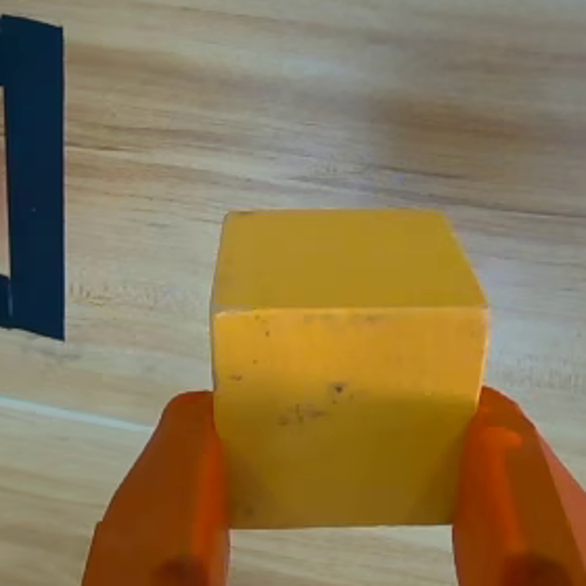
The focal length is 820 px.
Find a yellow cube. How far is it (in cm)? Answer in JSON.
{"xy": [348, 312], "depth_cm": 11.9}
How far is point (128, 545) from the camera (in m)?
0.104
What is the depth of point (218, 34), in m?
0.234
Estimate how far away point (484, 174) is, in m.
0.236
